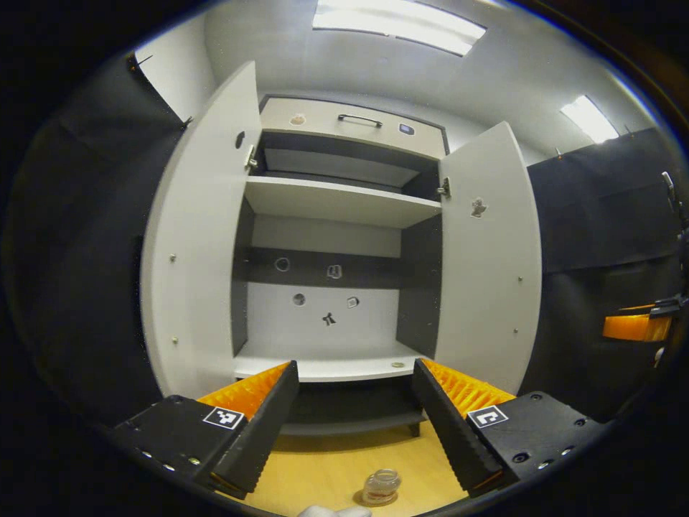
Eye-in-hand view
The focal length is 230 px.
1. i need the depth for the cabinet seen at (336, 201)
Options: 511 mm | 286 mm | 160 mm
511 mm
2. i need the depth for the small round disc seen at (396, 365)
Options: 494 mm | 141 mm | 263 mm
494 mm
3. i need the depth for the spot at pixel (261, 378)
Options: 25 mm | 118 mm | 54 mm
118 mm
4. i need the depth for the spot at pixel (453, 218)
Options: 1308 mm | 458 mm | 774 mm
458 mm
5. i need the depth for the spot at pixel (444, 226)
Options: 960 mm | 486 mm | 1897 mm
486 mm
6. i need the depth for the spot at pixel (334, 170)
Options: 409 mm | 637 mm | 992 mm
637 mm
